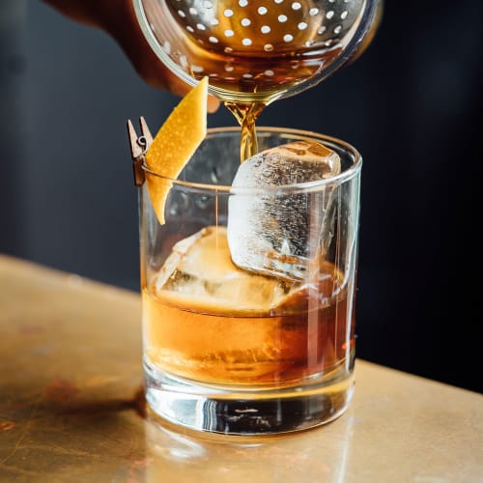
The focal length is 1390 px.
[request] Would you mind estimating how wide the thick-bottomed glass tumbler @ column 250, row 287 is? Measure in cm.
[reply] That'd be about 7.9 cm.
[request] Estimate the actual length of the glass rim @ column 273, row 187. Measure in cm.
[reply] About 8.0 cm, I think.
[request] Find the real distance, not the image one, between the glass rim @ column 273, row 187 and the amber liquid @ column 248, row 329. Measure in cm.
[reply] 5.5 cm or so.
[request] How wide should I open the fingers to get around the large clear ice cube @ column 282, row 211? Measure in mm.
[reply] I'd say 39 mm.
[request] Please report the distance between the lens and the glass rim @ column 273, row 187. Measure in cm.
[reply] Looks like 50.2 cm.
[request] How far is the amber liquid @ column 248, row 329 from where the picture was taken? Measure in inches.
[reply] The camera is 20.3 in from the amber liquid @ column 248, row 329.
